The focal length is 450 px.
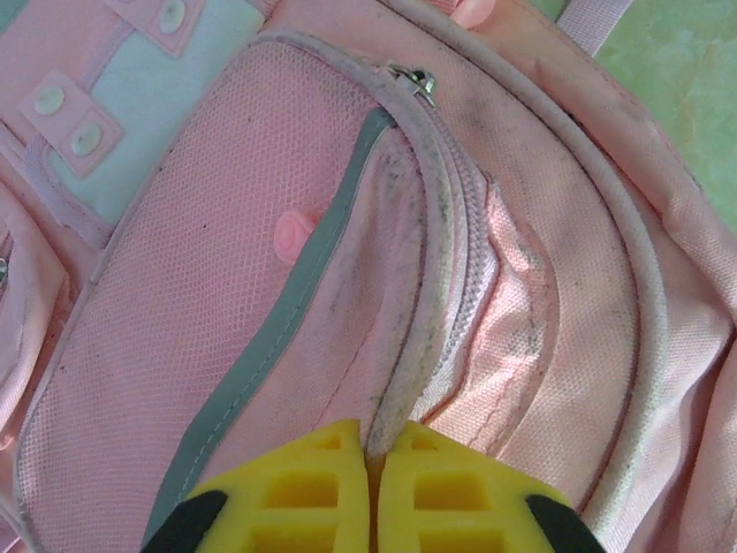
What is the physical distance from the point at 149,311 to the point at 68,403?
64 mm

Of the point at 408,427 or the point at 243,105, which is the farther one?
the point at 243,105

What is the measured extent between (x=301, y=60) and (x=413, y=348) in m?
0.094

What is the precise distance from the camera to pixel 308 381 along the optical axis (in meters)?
0.110

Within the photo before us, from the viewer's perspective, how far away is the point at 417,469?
71 millimetres

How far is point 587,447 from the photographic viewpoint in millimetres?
114

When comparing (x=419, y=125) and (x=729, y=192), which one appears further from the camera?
(x=729, y=192)

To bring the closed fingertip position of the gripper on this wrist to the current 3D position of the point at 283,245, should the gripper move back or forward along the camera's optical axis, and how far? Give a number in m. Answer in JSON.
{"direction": "forward", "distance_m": 0.033}

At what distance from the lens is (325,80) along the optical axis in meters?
0.123

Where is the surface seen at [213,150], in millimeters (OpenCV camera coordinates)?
(-50, -40, 144)

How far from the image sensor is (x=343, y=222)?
0.107m

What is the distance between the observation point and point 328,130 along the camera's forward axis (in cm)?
12.1

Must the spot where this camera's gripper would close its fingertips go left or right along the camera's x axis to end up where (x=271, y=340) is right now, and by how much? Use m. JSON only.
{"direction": "left", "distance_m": 0.027}

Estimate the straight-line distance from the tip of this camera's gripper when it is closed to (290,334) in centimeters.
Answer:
3.3

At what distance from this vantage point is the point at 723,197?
20.6 centimetres

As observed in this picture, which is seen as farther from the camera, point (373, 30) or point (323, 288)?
point (373, 30)

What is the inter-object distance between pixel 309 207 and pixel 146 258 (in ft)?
0.237

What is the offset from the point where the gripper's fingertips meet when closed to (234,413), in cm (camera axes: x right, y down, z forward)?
(-3.8, 0.8, 2.8)

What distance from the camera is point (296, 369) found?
11.3 cm

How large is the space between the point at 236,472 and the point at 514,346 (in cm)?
6.6

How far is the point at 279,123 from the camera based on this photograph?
13.3 cm

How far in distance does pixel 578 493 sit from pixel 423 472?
7.1 cm

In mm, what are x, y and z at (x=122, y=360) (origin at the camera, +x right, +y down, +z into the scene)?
(-91, 31, 166)

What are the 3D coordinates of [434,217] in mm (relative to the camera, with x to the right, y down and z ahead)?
(12, -11, 84)

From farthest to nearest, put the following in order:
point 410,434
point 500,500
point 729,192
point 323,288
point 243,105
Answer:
1. point 729,192
2. point 243,105
3. point 323,288
4. point 410,434
5. point 500,500

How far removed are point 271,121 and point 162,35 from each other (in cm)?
8.3

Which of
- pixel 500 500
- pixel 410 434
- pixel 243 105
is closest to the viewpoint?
pixel 500 500
